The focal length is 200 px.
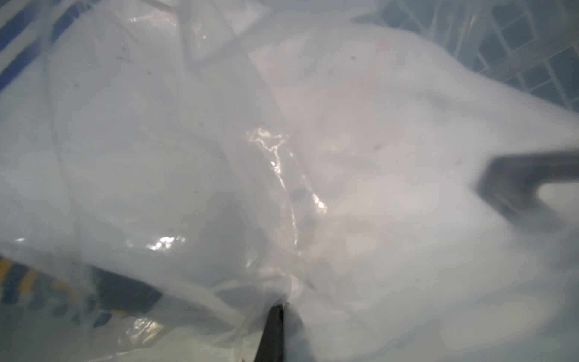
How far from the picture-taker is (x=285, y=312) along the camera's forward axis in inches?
3.54

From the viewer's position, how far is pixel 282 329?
0.076 metres
